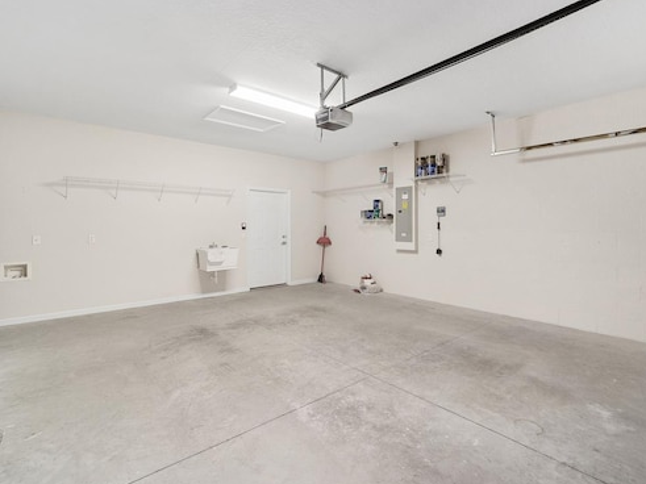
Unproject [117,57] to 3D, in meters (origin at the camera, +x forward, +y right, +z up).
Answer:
(3.08, -1.80, 1.66)

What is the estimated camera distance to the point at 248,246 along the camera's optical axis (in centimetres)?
678

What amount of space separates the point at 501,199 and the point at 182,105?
14.8ft

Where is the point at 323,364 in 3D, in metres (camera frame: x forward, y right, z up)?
(3.10, 0.03, -1.16)

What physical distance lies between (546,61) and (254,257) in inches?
227

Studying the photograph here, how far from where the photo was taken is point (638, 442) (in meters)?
1.78

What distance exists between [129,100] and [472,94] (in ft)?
13.4

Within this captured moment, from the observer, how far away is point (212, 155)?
6.25 m

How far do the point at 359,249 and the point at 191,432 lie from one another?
5083mm

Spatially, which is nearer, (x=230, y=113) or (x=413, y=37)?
(x=413, y=37)

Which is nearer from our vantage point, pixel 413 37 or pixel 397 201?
pixel 413 37

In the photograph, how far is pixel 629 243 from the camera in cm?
332

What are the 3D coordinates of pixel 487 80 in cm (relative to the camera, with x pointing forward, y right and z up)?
(315, 173, 168)

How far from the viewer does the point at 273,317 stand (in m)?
4.77

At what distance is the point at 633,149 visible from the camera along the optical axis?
326 centimetres

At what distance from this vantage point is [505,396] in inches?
93.3

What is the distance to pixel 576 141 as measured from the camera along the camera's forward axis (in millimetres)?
3502

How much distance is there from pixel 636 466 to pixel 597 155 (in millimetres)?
3399

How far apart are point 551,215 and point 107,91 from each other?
5.60m

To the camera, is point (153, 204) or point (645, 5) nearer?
point (645, 5)

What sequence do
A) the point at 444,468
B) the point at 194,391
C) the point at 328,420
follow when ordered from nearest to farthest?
the point at 444,468
the point at 328,420
the point at 194,391

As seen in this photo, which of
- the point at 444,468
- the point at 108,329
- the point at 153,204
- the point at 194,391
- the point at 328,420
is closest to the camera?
the point at 444,468

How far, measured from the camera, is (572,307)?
3.80 meters
